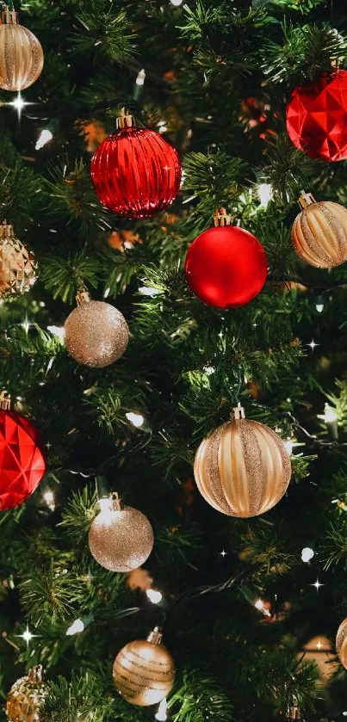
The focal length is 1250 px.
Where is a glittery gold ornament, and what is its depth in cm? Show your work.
Location: (242, 467)
Opposite edges: (239, 406), (244, 516)
Apparent size = sqrt((244 - 239)^2 + (516 - 406)^2) = 110 px
Actual size ≈ 9.1 cm
Distance = focal length * actual size / apparent size = 1250 * 9.1 / 110 = 103.4 cm
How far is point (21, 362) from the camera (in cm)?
114.8
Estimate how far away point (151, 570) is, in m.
1.253
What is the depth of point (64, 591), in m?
1.147
